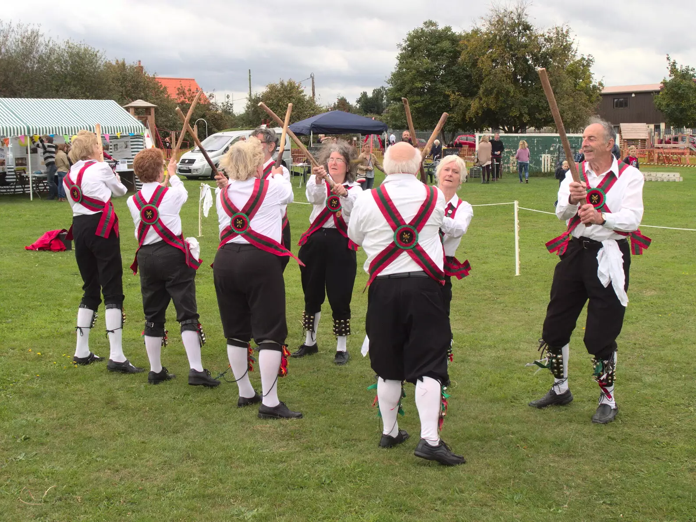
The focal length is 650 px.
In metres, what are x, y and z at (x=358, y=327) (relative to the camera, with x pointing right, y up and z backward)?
(0.11, -0.69, -6.80)

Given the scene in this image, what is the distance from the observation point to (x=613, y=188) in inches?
167

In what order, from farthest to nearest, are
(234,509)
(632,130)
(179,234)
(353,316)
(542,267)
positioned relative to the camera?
(632,130)
(542,267)
(353,316)
(179,234)
(234,509)

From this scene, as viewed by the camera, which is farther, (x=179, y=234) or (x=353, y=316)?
(x=353, y=316)

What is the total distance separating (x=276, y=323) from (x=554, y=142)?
2527 centimetres

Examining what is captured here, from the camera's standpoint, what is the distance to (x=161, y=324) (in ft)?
16.8

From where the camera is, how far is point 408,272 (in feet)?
12.2

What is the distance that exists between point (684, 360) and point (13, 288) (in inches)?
299

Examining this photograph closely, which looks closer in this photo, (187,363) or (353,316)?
(187,363)

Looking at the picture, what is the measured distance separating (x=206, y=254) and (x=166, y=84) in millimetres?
53208

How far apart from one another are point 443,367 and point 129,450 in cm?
198

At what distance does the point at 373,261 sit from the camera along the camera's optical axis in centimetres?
382

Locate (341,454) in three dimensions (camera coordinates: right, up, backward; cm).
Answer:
(-4, -118, -398)

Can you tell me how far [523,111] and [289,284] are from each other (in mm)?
24246

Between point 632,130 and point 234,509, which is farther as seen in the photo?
point 632,130

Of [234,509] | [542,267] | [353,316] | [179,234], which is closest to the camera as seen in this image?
[234,509]

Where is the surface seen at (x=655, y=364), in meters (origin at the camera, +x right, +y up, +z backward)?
(2.58, -0.87, -5.49)

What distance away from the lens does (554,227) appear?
1299 cm

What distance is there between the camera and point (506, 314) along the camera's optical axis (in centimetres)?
718

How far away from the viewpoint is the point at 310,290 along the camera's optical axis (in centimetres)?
580

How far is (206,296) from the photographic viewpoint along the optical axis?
313 inches

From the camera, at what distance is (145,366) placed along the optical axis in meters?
5.65

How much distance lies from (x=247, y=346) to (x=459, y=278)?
1590mm
